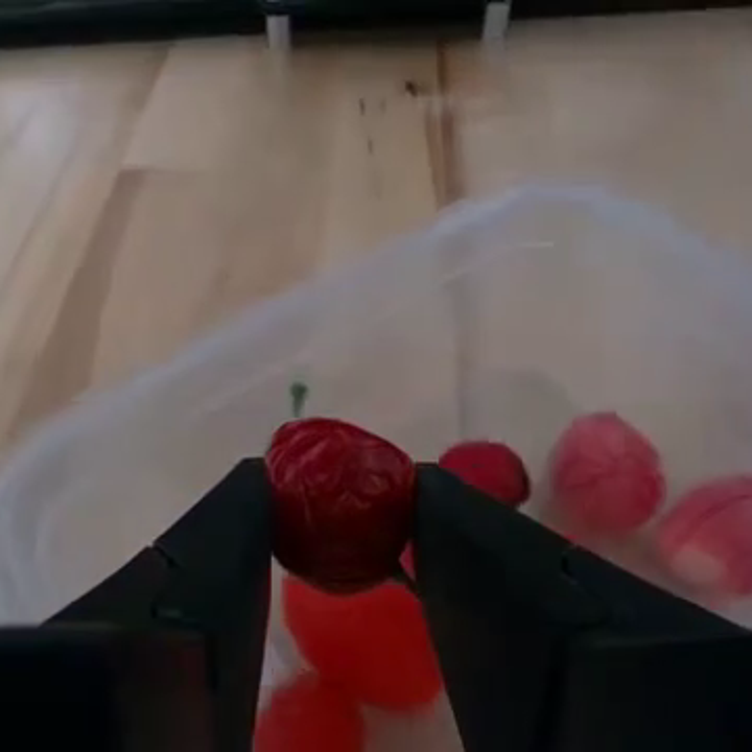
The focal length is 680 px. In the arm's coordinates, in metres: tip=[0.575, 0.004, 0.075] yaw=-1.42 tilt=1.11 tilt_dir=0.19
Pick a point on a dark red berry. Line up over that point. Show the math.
Dark red berry: pixel (339, 502)
Where the gripper would land: (338, 500)
Offset right in the image ≈ 0.000 m
Offset up in the image ≈ -0.009 m
Image right, in the arm's axes = (cos(yaw), sin(yaw)) = (cos(-1.42), sin(-1.42)) = (0.150, -0.989)
Image up, in the arm's axes = (-sin(yaw), cos(yaw)) = (0.989, 0.150)
Move = offset right × image right + offset up × image up = 0.000 × (0.150, -0.989) + (-0.009) × (0.989, 0.150) = (-0.009, -0.001) m
Goal = tip + move = (0.575, 0.004) + (-0.009, -0.001) = (0.566, 0.003) m
Length of the move = √((-0.009)² + (-0.001)²) = 0.009 m
Already lined up (within 0.02 m)? 0.009 < 0.02, so yes
